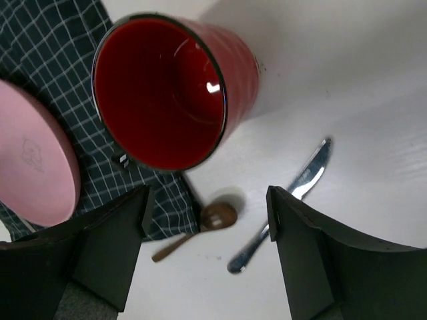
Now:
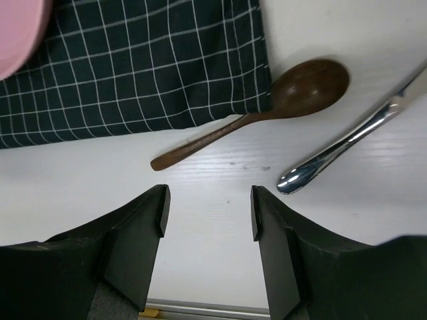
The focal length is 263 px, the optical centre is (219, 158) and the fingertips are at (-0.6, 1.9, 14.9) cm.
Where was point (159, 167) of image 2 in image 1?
[156, 260]
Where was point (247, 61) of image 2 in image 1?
[182, 204]
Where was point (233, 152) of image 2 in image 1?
[196, 248]
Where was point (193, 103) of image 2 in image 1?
[161, 226]
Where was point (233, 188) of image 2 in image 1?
[204, 269]
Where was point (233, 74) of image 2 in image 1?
[177, 211]
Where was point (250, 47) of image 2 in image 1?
[181, 198]
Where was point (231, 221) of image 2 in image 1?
[211, 290]
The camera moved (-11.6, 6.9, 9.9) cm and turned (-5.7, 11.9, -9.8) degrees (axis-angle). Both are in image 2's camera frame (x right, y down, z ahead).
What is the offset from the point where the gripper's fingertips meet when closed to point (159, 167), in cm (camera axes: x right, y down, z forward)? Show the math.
In image 1: (156, 260)
Lens distortion: small
Without the rotation = (156, 260) rotated by (5.7, -11.9, 9.8) degrees = (82, 220)
Disparity in x = 82 - 159 = -77 px
Pixels from centre = 82 - 219 = -137 px
Depth = (focal length · move right - pixels from centre · move ahead) / disparity = (263 · (-11.6) - (-137) · 9.9) / (-77) = (-3050.8 - (-1356.3)) / (-77) = -1694.5 / (-77) = 22.0 cm
Right of the camera = (x - centre x) · depth / focal length = (159 - 219) · 22.0 / 263 = -5.0 cm
Down from the camera = (y - centre y) · depth / focal length = (167 - 158) · 22.0 / 263 = 0.8 cm
Offset = (right, down, depth) - fingertips = (-5.0, 0.8, 22.0) - (-0.6, 1.9, 14.9) = (-4.4, -1.1, 7.1) cm
Would the fingertips close on that exact spot? no
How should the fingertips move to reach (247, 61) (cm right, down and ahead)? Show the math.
In image 1: (182, 204)
Lens distortion: small
Without the rotation = (182, 204) rotated by (5.7, -11.9, 9.8) degrees = (119, 167)
Disparity in x = 119 - 247 = -128 px
Pixels from centre = 119 - 219 = -100 px
Depth = (focal length · move right - pixels from centre · move ahead) / disparity = (263 · (-11.6) - (-100) · 9.9) / (-128) = (-3050.8 - (-990)) / (-128) = -2060.8 / (-128) = 16.1 cm
Right of the camera = (x - centre x) · depth / focal length = (247 - 219) · 16.1 / 263 = 1.7 cm
Down from the camera = (y - centre y) · depth / focal length = (61 - 158) · 16.1 / 263 = -5.9 cm
Offset = (right, down, depth) - fingertips = (1.7, -5.9, 16.1) - (-0.6, 1.9, 14.9) = (2.3, -7.8, 1.2) cm
Would the fingertips close on that exact spot? no
